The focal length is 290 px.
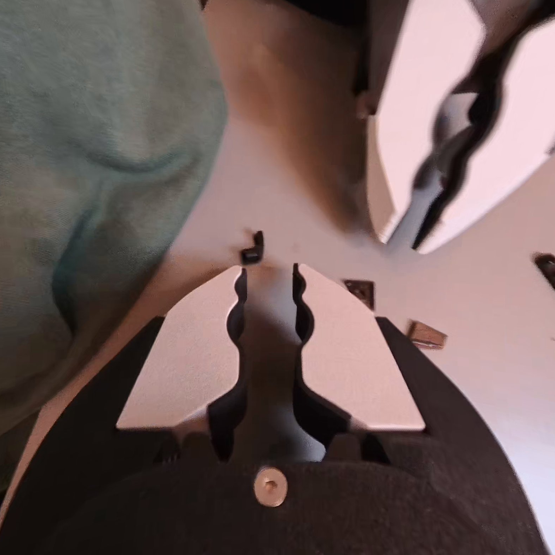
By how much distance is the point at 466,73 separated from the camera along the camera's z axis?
0.107 meters

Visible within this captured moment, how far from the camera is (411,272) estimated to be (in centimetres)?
15.7

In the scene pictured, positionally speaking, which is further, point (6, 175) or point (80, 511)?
point (6, 175)

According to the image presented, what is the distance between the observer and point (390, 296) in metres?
0.154

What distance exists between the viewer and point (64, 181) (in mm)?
123

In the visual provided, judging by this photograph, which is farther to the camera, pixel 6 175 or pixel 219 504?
pixel 6 175

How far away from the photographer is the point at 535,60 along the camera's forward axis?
0.334ft

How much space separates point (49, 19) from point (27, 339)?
0.115 metres

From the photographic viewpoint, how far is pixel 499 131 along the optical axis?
11.0 centimetres

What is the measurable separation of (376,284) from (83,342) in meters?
0.154

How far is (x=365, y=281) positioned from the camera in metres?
0.154

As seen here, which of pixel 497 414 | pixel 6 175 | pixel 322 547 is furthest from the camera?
pixel 497 414

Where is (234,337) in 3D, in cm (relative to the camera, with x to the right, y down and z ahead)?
(-1.5, 2.2, 9.9)

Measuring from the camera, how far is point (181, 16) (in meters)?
0.149

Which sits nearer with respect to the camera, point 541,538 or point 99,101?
point 541,538

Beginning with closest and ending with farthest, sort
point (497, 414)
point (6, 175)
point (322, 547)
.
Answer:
point (322, 547), point (6, 175), point (497, 414)

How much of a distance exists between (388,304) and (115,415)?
0.132 metres

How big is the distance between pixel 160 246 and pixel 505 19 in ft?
0.577

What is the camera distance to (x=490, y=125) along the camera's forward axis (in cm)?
11.2

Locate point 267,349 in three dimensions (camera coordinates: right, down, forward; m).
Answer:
(-0.005, 0.039, 0.148)

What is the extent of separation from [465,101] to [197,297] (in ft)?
0.676

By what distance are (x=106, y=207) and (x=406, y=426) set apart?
154 mm

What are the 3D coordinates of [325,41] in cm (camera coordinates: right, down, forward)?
(3.3, -16.3, 20.6)
